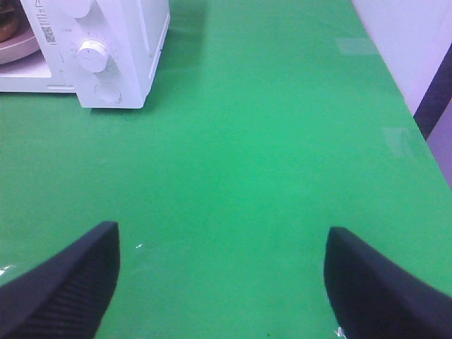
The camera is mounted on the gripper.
To reach the horizontal middle of the picture, the round button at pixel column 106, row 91 must slide right.
To avoid the microwave at pixel column 94, row 49, the gripper should sidestep right.
